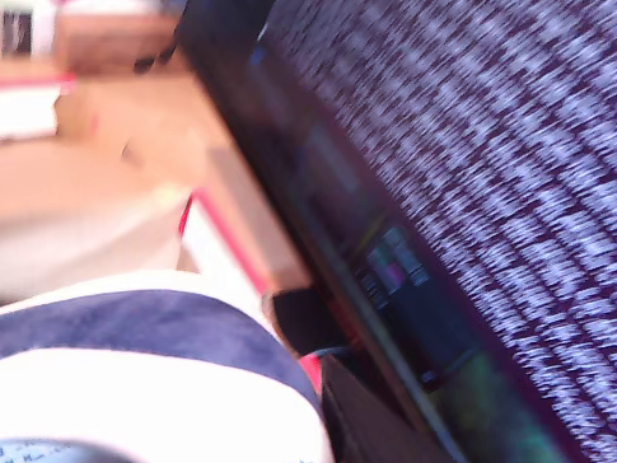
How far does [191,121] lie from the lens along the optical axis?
1.854 ft

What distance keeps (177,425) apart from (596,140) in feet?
0.598

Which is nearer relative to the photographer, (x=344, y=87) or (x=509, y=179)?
(x=509, y=179)

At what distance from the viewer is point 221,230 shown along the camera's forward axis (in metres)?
0.317

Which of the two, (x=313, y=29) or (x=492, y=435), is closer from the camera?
(x=492, y=435)

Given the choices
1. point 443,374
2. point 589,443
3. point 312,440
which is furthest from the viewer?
point 443,374

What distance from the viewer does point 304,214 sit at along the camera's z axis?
33.2 cm

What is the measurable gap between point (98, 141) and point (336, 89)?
8.51 inches

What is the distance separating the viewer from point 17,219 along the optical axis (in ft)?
0.905

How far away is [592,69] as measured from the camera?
0.671 ft

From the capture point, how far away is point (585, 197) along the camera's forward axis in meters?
0.206

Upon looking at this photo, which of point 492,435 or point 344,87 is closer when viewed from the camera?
point 492,435

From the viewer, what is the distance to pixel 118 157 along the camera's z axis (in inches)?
15.76

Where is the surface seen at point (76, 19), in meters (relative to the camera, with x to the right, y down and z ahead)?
(-0.208, -0.190, 0.518)

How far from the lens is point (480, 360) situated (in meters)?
0.241

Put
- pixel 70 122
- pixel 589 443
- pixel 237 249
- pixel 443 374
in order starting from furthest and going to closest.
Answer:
1. pixel 70 122
2. pixel 237 249
3. pixel 443 374
4. pixel 589 443

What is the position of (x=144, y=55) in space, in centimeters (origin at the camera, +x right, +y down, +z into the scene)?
(-16.0, -17.2, 56.5)

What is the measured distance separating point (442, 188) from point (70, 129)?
1.113ft

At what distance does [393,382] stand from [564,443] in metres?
0.084

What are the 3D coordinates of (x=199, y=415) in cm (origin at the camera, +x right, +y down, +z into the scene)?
(-1.4, 2.4, 7.4)

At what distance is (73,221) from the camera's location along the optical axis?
296mm

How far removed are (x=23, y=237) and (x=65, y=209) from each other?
0.025 m

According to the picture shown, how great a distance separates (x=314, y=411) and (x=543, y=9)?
0.189m
